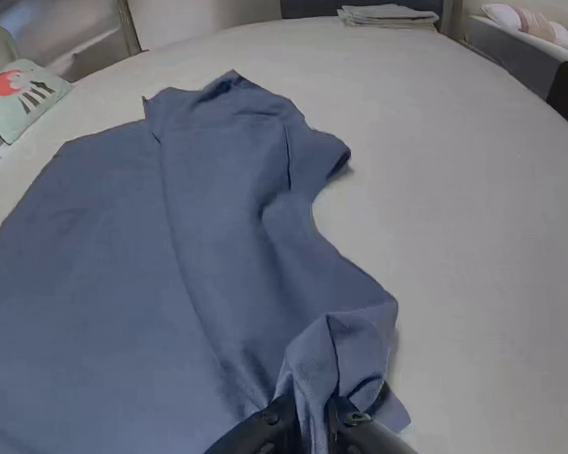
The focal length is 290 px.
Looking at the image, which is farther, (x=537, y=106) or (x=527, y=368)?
(x=537, y=106)

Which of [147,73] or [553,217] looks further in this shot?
[147,73]

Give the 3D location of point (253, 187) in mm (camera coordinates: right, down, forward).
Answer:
(-25, -32, 231)

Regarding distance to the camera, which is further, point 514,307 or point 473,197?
point 473,197

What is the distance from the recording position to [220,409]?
0.135 metres

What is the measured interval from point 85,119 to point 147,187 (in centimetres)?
48.7

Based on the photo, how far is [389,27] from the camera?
2.465 feet

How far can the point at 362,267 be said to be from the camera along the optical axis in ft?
0.622

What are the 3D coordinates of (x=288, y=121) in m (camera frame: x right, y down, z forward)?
(0.003, -0.120, 0.319)

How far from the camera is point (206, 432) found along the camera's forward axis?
0.413 feet

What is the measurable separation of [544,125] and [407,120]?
264 millimetres

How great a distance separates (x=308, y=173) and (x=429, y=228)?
4.27 inches

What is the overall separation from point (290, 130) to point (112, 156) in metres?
0.231

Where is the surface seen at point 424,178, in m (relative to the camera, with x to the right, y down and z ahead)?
(0.125, -0.047, 0.242)

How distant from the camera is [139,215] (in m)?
0.244

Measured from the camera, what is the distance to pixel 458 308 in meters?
0.159

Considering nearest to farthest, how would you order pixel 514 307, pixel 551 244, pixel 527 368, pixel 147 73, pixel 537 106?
pixel 527 368 → pixel 514 307 → pixel 551 244 → pixel 537 106 → pixel 147 73

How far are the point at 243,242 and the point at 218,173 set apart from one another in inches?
3.07

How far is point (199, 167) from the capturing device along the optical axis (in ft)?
0.862

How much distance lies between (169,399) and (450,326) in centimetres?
18.0

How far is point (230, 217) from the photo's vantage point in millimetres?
224

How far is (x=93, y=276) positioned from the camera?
0.677ft

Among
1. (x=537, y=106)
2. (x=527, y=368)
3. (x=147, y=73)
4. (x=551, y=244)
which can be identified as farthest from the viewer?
(x=147, y=73)
